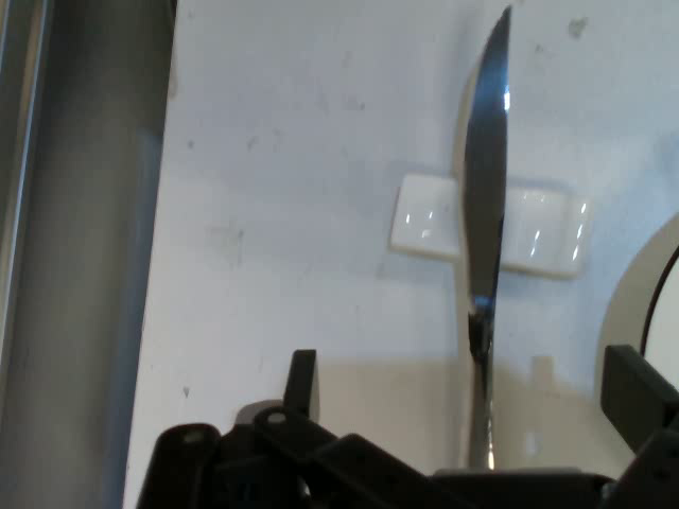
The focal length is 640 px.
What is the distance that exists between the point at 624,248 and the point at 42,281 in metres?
0.420

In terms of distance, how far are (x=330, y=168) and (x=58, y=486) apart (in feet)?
1.261

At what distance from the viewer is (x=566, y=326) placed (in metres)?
0.253

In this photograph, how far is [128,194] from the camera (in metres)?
0.530

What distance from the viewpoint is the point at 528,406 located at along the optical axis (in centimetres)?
25.3

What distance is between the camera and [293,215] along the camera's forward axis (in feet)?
0.946

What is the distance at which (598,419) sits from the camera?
24.7 cm

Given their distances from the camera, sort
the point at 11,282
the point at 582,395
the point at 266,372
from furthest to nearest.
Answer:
the point at 11,282, the point at 266,372, the point at 582,395

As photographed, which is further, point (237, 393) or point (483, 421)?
point (237, 393)

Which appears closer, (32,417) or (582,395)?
(582,395)

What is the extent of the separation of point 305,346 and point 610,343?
123mm

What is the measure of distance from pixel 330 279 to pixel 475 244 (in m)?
0.067

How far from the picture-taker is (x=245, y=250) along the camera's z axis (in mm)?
293

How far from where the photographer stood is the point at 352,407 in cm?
27.2

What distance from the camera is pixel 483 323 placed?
10.05 inches

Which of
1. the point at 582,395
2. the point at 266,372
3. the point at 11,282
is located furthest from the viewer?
the point at 11,282

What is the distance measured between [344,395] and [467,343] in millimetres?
57

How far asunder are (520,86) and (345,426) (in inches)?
6.31

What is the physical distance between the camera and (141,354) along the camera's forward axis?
301mm

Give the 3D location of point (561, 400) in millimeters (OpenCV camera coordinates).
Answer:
(86, 57, 251)

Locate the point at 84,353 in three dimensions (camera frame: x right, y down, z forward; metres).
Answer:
(-0.201, 0.079, 0.510)

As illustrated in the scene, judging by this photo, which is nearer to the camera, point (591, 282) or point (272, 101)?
point (591, 282)

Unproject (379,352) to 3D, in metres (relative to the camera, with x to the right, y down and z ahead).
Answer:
(0.017, 0.042, 0.271)
